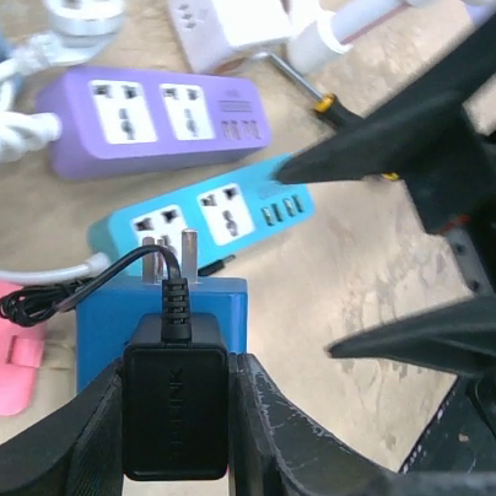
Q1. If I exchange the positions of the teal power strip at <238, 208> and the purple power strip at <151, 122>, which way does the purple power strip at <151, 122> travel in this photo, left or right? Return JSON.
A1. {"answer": "right"}

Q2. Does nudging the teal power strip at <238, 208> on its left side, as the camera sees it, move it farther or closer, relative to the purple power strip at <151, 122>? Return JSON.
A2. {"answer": "farther"}

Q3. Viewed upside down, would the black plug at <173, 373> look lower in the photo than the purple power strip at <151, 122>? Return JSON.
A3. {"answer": "no"}

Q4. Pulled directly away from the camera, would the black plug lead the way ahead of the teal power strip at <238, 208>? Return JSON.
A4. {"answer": "no"}

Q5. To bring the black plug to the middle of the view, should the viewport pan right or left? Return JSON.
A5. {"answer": "left"}

